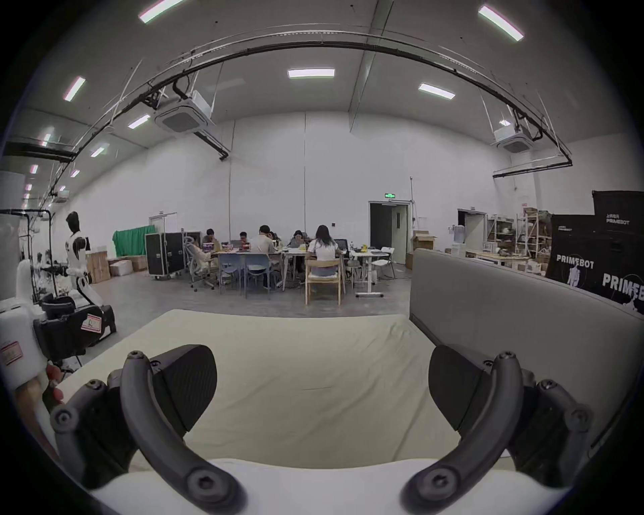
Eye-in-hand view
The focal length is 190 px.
How much further from the lens than the point at (x=167, y=308) is the point at (x=208, y=226) (m)?

3.44 metres.

Estimate the real-world distance between the point at (x=208, y=226) and the point at (x=327, y=279). (in m)

5.19 metres.

Depth reading at the point at (x=344, y=144) (m)?

5.59 metres.

What's the spatial distance between the point at (x=167, y=308) and the point at (x=243, y=249) (m)?

2.06 metres.

Is the point at (x=243, y=249) less than 3 metres away from where the picture was taken? Reply YES or NO.

NO.

Does the point at (x=183, y=330) lie beyond 0.63 metres of the camera? Reply YES or NO.

YES.

How far back from the lens is the point at (x=327, y=279) (m)?

2.91 metres.

Estimate the distance between the camera and the point at (x=326, y=158). (in m)

5.65 metres.

